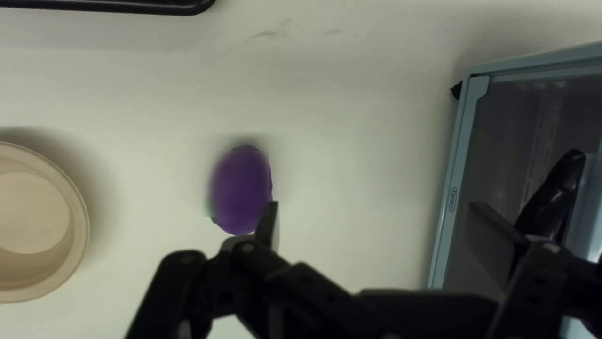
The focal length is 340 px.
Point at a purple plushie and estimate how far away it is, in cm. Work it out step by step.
Pixel: (241, 179)
Edges: (210, 190), (271, 190)
Apparent span = 271 - 210 = 61 px
Physical span ~ 5.7 cm
Depth = focal length * physical span / apparent span = 340 * 5.7 / 61 = 31.8 cm
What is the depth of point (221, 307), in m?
0.115
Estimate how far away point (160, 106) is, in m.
0.352
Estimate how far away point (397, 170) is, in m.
0.397
